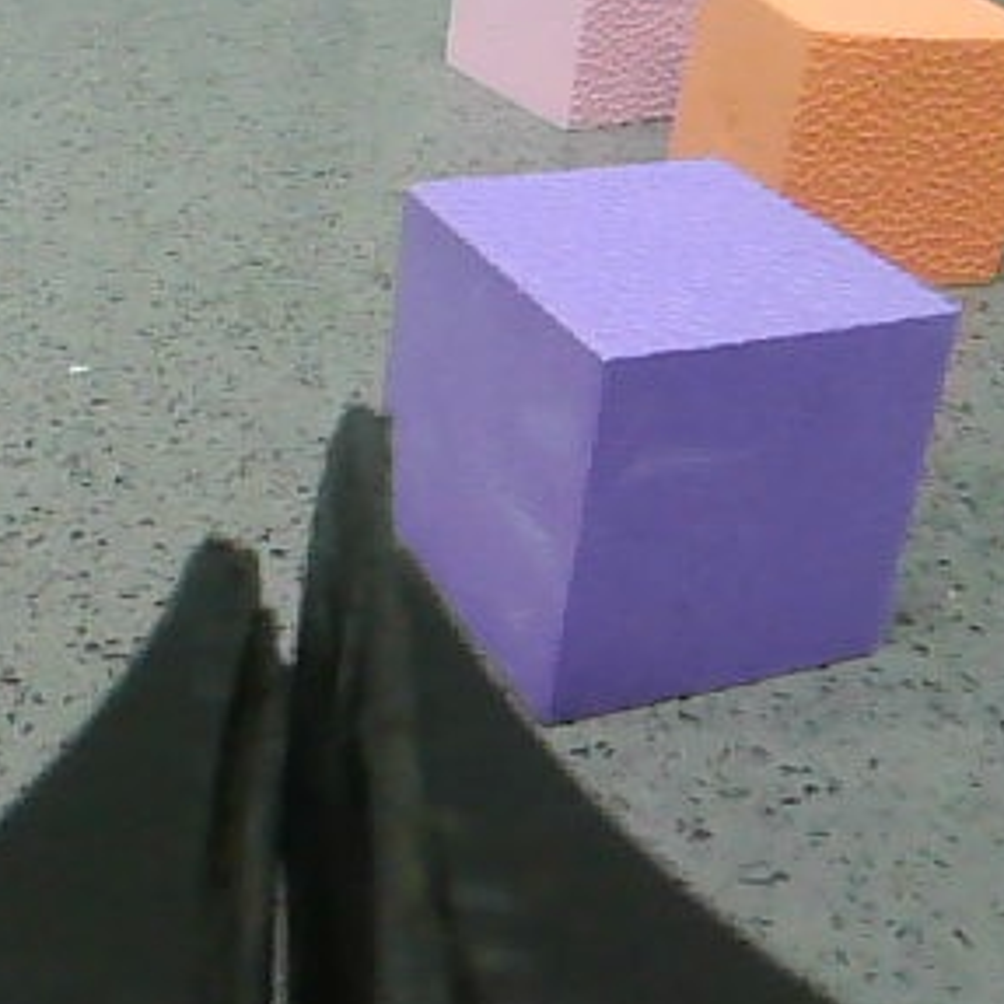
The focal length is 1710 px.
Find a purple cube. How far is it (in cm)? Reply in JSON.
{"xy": [662, 393], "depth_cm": 22.6}
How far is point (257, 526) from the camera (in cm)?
28.5
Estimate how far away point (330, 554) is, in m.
0.12
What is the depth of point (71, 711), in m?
0.24
